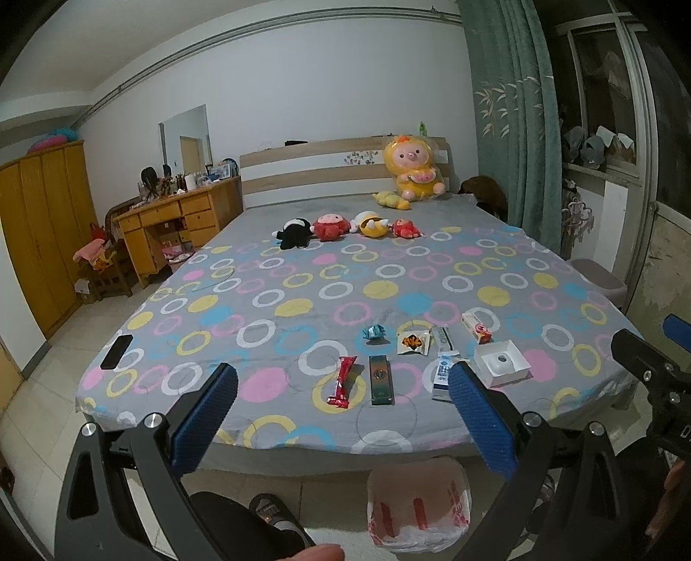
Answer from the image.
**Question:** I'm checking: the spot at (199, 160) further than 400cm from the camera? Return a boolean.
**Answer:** False

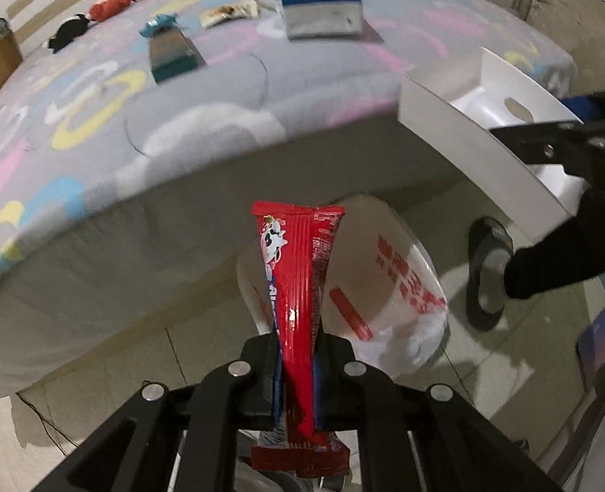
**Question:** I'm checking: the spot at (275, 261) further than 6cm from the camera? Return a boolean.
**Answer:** True

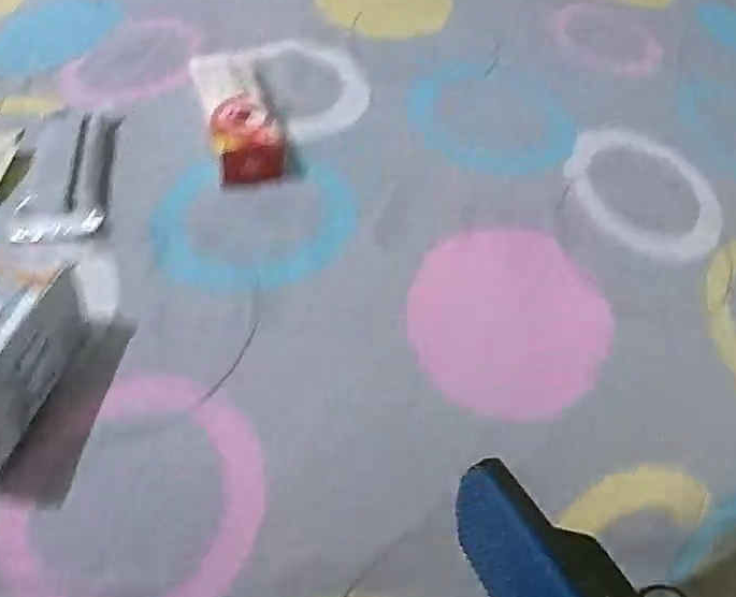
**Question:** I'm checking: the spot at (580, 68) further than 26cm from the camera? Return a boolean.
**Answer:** True

